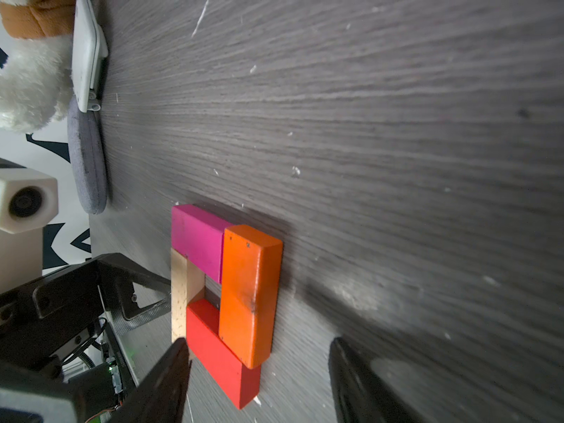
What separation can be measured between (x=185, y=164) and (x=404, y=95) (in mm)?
139

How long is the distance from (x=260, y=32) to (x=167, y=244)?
0.17 meters

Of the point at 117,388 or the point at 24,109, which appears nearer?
the point at 24,109

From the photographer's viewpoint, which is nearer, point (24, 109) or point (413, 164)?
point (413, 164)

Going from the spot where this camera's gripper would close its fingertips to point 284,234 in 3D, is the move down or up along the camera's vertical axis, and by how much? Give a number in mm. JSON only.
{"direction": "up", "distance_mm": 41}

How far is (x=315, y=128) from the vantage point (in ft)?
0.31

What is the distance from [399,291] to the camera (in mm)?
81

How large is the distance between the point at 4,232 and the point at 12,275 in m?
0.03

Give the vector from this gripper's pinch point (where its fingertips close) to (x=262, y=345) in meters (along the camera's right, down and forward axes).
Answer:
(-0.003, 0.011, 0.023)

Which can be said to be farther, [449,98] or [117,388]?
[117,388]

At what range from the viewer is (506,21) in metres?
0.06

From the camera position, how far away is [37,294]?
0.14 m

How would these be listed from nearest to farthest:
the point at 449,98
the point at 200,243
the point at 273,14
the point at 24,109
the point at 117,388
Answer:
1. the point at 449,98
2. the point at 273,14
3. the point at 200,243
4. the point at 24,109
5. the point at 117,388

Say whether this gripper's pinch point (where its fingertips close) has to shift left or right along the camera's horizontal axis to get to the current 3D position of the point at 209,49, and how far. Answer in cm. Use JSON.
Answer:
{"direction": "left", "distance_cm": 3.5}

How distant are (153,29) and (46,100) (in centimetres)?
24.9

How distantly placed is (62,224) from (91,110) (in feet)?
1.10

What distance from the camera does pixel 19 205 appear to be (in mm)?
124

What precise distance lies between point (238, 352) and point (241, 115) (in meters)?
0.11

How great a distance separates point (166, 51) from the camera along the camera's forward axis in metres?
0.17

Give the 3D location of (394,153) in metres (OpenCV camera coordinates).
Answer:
(0.035, -0.017, 0.078)

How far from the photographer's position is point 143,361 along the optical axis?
289 mm

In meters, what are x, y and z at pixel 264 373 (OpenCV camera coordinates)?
(-0.010, 0.084, 0.130)

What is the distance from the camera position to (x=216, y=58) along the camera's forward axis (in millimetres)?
131

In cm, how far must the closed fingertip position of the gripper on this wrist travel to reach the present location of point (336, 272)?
4.0

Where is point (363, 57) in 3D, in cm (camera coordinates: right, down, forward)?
(2.7, -4.7, 8.1)

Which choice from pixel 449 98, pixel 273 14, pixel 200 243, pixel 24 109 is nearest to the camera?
pixel 449 98

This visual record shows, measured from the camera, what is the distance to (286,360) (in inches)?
4.63
